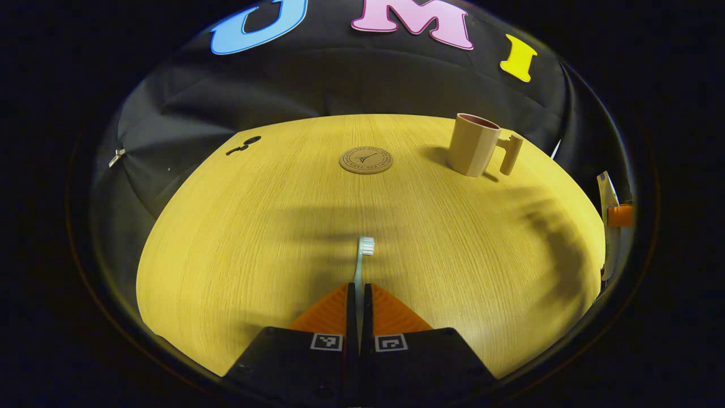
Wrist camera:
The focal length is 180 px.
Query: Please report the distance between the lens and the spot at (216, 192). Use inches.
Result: 10.1 in
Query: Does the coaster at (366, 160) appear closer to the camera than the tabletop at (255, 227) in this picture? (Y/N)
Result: N
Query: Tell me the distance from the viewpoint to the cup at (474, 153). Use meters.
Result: 0.229 m
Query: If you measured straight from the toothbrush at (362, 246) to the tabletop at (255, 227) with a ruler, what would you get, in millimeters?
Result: 142 mm
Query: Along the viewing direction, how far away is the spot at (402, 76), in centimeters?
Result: 36.3 cm
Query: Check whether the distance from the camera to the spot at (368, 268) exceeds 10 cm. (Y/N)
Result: Y
